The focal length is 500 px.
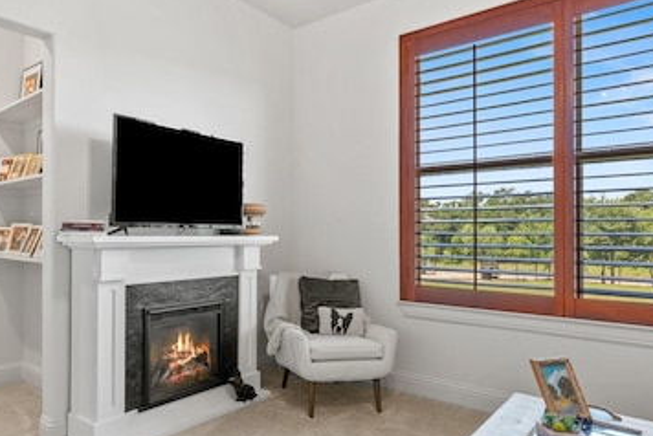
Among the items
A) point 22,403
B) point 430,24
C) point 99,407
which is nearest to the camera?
point 99,407

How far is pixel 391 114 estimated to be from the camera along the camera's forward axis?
12.1 feet

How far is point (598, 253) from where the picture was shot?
3049 millimetres

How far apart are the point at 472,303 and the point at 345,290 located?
2.59 ft

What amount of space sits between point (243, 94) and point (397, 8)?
47.6 inches

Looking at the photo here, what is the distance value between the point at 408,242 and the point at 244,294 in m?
1.18

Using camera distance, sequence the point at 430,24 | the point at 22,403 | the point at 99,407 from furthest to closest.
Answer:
the point at 430,24
the point at 22,403
the point at 99,407

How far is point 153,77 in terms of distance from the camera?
9.70 feet

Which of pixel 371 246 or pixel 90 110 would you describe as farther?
pixel 371 246

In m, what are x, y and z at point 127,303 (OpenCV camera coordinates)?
(-1.03, 0.44, 2.44)

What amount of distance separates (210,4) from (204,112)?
75 centimetres

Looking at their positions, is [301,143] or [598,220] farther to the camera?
[301,143]

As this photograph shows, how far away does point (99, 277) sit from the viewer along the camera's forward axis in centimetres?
228

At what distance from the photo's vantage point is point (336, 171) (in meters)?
3.89

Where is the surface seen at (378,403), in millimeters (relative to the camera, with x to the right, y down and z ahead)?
(288, 1129, 3106)

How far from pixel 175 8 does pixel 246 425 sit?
8.49 ft

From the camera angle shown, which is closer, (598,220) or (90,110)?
(90,110)

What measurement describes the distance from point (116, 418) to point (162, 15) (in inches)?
93.1

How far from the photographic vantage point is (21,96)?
3.31 m

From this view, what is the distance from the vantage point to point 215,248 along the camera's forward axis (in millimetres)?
2977

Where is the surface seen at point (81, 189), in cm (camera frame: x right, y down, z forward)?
(-133, -16, 255)

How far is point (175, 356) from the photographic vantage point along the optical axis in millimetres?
2710

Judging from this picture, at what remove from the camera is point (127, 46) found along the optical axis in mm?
2800
